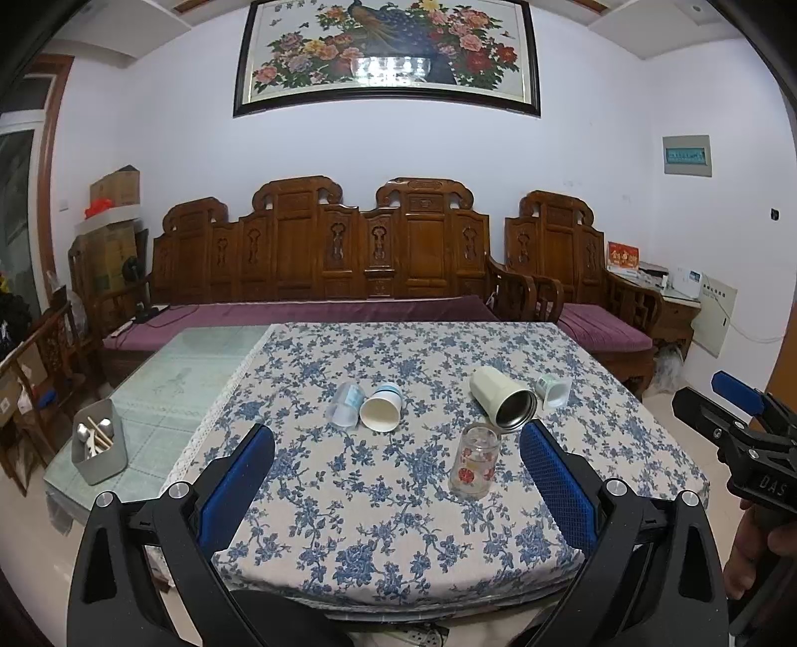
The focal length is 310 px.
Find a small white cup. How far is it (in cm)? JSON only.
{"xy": [380, 412], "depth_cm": 52.0}
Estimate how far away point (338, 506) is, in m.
0.38
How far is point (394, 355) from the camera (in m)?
0.79
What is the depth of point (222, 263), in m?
1.54
